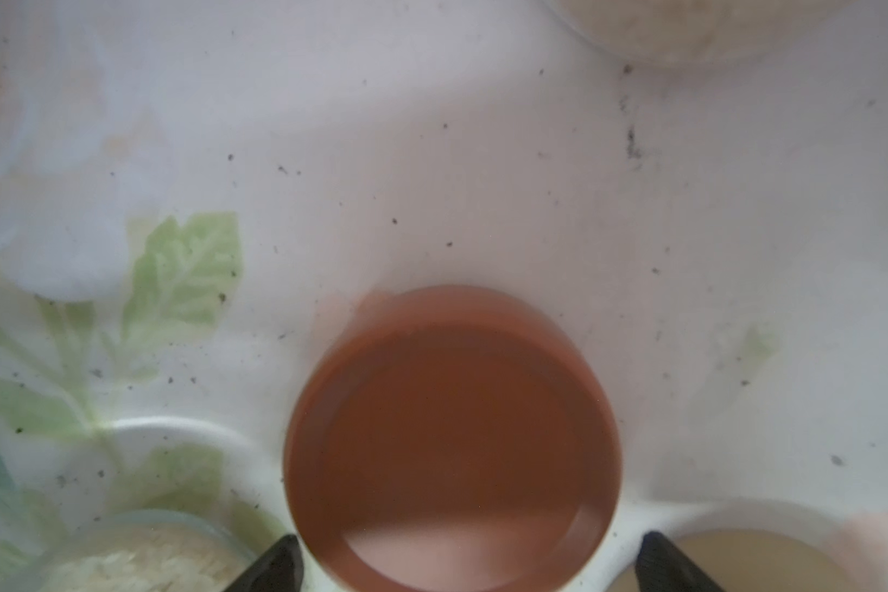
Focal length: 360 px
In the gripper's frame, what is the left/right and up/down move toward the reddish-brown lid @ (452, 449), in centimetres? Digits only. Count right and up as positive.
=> -0.5, 2.6
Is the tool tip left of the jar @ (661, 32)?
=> Yes
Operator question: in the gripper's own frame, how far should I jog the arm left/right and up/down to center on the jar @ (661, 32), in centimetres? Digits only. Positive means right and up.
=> 4.2, 10.9
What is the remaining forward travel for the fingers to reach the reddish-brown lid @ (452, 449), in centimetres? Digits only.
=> 0.6
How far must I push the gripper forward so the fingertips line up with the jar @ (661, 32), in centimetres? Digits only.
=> 3.8
